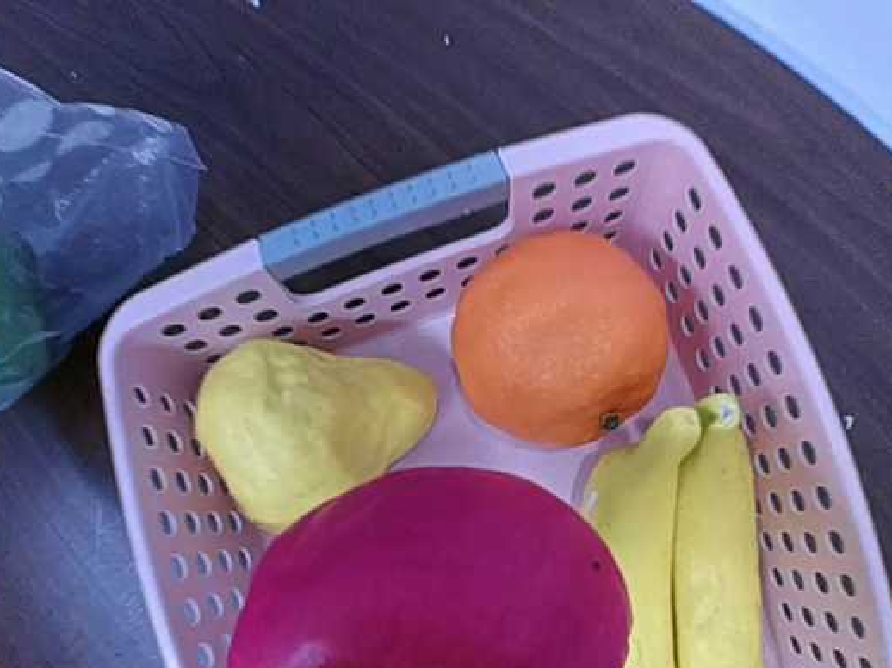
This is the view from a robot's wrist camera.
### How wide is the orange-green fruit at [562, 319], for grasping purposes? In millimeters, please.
Around 71 mm, I'd say.

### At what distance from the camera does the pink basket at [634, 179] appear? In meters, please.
I'd estimate 0.181 m.

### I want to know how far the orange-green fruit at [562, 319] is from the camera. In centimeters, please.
The camera is 16.8 cm from the orange-green fruit at [562, 319].

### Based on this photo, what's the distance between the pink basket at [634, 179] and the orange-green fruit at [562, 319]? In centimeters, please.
About 6.2 cm, straight-line.

